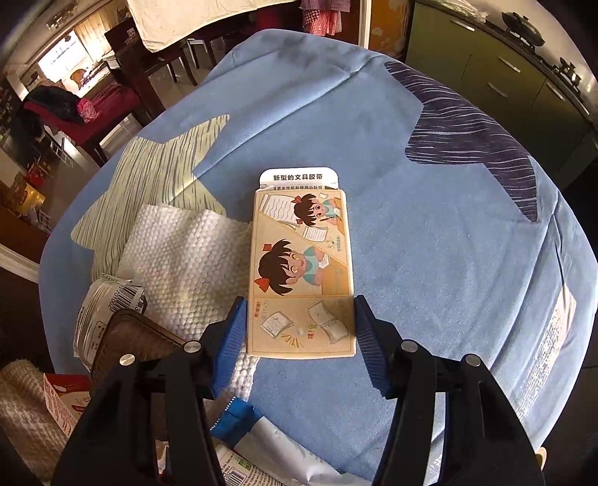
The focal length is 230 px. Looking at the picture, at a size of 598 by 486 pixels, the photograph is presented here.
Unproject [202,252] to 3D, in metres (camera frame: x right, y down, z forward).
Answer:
(-0.063, 0.003, 0.145)

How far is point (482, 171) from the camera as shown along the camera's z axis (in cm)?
14.6

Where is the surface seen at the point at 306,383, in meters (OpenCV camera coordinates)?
(0.005, 0.077, 0.115)

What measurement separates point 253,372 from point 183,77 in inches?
103.77

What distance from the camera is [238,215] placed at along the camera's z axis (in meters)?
0.157

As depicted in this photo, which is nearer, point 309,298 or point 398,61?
point 309,298

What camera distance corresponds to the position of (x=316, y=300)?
116mm

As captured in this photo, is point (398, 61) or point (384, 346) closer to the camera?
point (384, 346)

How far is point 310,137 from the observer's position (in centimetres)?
17.6

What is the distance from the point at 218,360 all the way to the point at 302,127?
0.184 meters

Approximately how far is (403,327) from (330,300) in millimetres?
50

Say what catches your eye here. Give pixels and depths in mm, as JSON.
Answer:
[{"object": "blue star-patterned tablecloth", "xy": [430, 262], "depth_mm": 132}, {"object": "white textured paper towel", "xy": [187, 262], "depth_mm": 142}, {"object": "box", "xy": [301, 277], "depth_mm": 121}]

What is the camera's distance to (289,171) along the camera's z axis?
14.9 centimetres

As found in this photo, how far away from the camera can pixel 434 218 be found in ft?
0.464

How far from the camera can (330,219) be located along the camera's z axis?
13.2 cm

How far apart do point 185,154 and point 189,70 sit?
205.4cm

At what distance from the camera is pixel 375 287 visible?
13.0 cm
